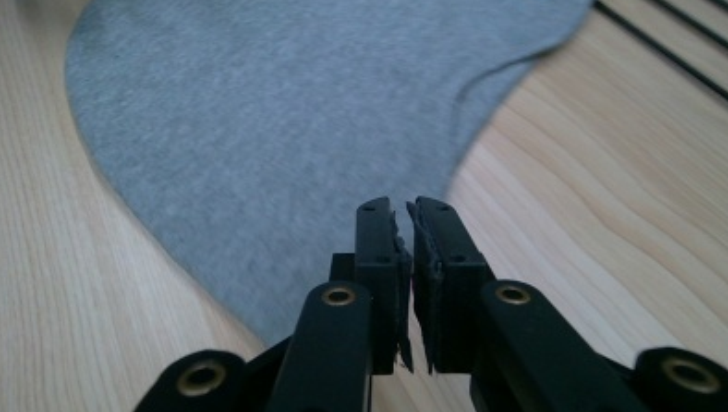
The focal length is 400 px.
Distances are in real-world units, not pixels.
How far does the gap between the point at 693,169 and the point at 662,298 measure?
6.7 centimetres

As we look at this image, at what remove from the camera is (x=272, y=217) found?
15.3 cm

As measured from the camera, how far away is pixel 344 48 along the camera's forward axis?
200mm

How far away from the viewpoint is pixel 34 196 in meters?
0.16

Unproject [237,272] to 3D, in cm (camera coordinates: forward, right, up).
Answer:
(14.4, -4.5, -2.4)

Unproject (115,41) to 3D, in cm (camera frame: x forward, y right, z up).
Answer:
(19.8, -12.3, 8.1)

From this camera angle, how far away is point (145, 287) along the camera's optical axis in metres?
0.14

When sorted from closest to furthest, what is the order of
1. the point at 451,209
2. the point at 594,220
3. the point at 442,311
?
the point at 442,311 < the point at 451,209 < the point at 594,220

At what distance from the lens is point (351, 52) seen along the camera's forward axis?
199mm

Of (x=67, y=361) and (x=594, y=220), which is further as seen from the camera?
(x=594, y=220)

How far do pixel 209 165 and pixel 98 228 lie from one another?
0.152 ft

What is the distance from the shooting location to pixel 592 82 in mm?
193

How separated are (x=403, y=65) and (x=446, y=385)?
14.3 centimetres

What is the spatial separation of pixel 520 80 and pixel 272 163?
12.4cm

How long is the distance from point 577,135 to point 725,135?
6.9 centimetres

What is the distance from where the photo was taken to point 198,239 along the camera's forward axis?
0.15m

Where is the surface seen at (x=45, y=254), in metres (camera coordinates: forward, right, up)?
(0.147, -0.116, -0.017)

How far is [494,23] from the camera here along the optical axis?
0.21m

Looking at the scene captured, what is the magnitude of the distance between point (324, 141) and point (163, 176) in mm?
66

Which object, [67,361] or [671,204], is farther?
[671,204]

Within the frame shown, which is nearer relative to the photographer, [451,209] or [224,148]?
[451,209]

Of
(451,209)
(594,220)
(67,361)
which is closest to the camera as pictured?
(451,209)

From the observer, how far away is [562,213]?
0.515ft
